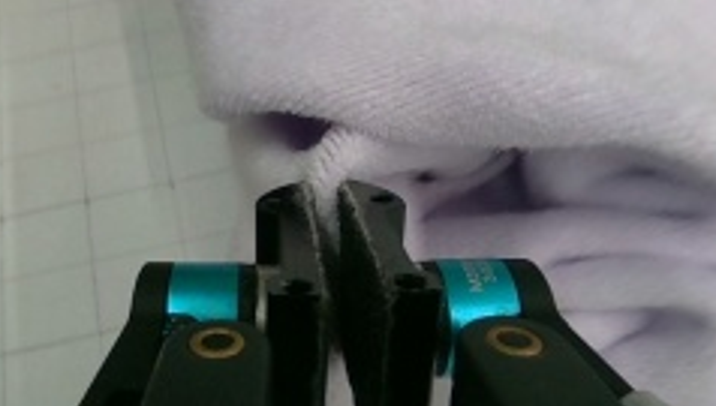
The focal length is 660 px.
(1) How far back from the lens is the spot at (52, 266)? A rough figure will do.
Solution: About 16 cm
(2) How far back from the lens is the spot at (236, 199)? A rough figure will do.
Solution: About 17 cm
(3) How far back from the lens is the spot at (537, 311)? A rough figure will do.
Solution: About 8 cm
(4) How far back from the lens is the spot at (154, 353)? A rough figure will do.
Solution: About 7 cm
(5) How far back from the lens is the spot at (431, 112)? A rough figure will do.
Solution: About 11 cm
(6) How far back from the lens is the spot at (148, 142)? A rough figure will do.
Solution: About 18 cm
